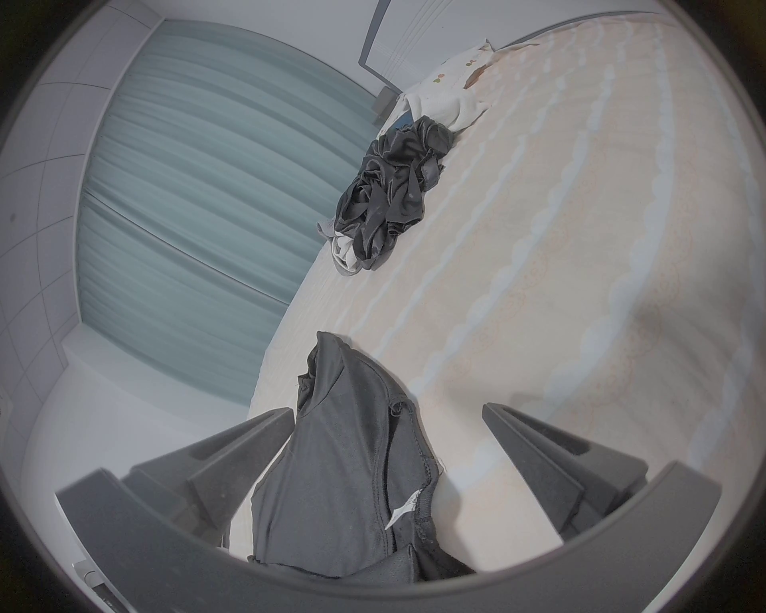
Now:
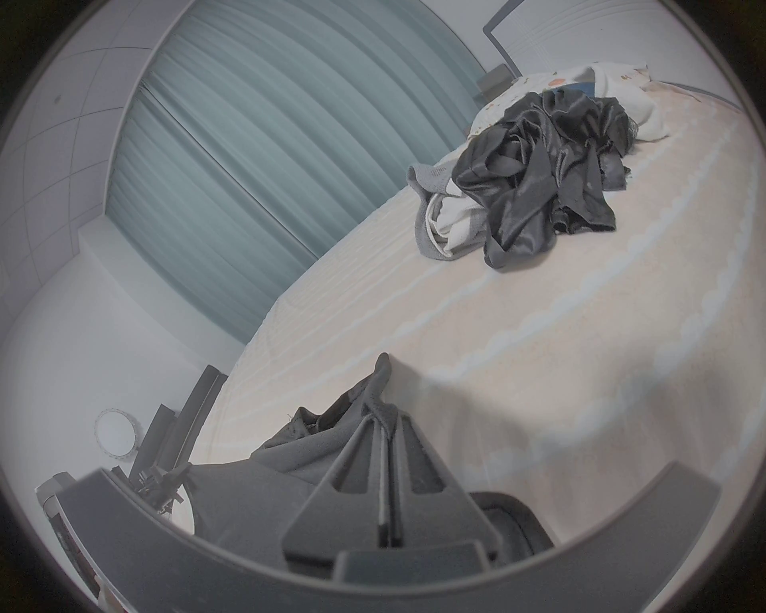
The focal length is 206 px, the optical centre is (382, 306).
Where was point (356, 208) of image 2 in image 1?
[306, 251]
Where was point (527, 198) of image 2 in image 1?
[370, 224]
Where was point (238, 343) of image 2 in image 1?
[243, 407]
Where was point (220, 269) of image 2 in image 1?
[205, 343]
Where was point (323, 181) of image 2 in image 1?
[272, 237]
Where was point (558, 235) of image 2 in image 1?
[396, 236]
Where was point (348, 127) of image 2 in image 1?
[278, 186]
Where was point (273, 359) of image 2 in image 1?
[274, 390]
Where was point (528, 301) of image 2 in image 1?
[382, 279]
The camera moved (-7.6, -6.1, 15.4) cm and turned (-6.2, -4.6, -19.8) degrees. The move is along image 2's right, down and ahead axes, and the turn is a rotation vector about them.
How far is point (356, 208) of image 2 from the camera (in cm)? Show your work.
In image 1: (306, 251)
Lens distortion: small
With the camera's turn undone = (306, 251) rotated by (6.2, 4.6, 19.8) degrees = (348, 208)
Parallax in x = 348 - 356 = -8 px, too small to triangulate
Depth: about 128.0 cm
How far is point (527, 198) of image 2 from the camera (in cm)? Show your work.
In image 1: (370, 224)
Lens distortion: too large to triangulate
Depth: about 15.3 cm
